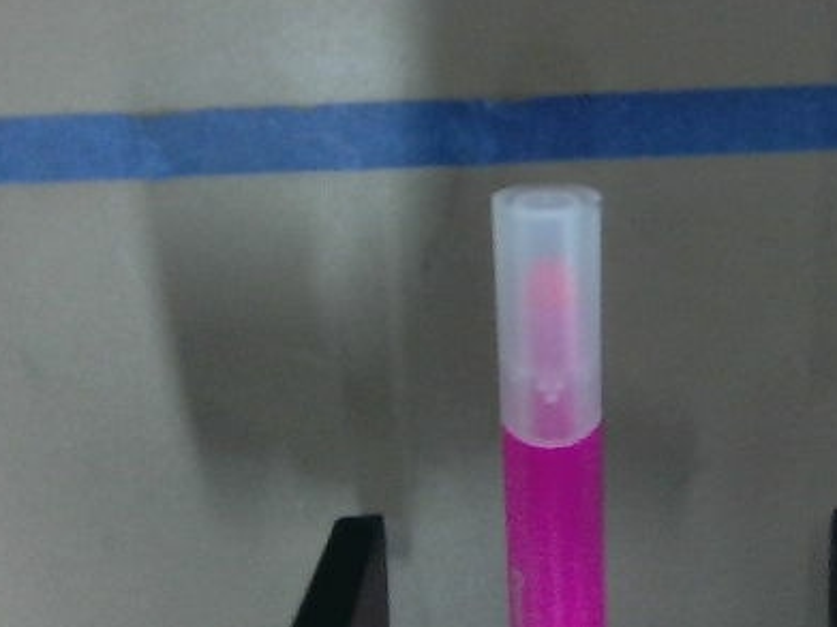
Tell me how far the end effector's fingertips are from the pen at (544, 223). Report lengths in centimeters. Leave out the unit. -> 5.7
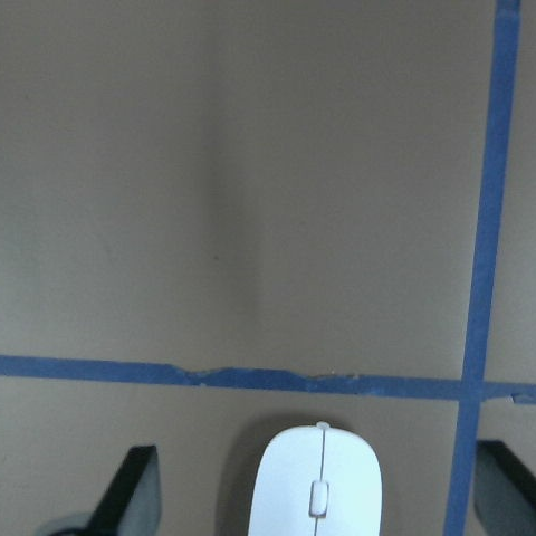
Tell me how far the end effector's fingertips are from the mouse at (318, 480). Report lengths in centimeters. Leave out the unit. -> 7.0
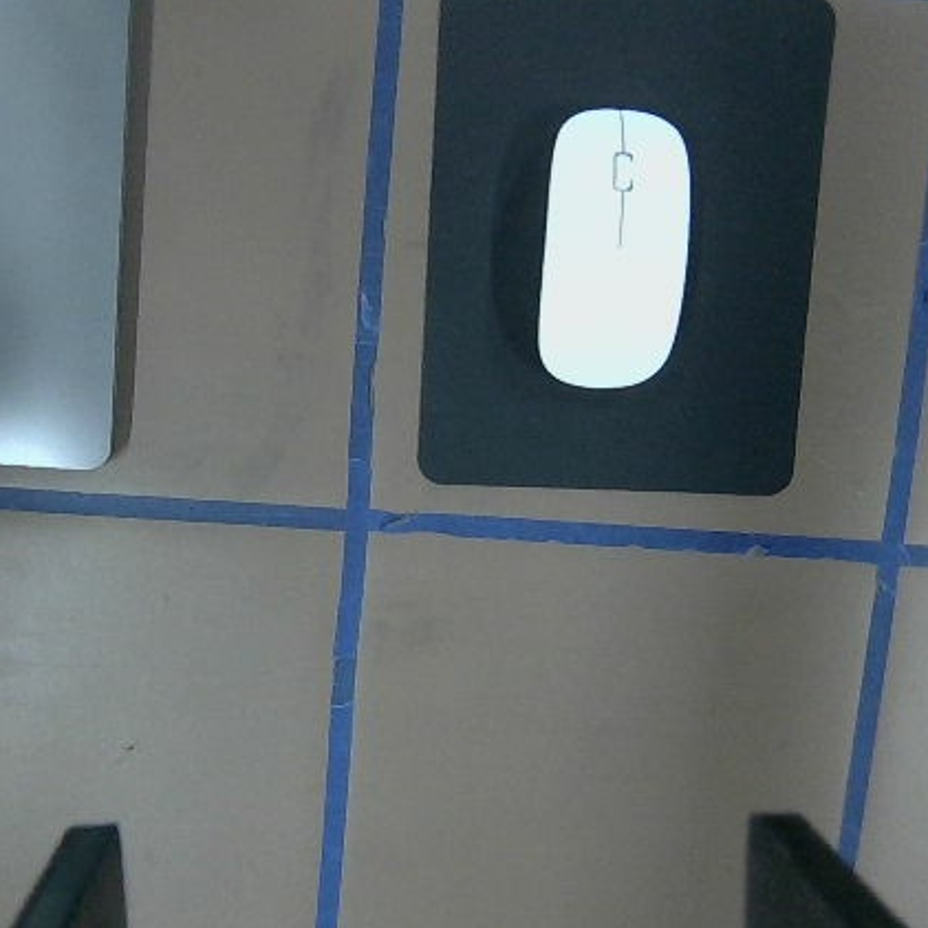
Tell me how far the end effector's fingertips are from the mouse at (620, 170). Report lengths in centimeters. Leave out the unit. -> 32.0
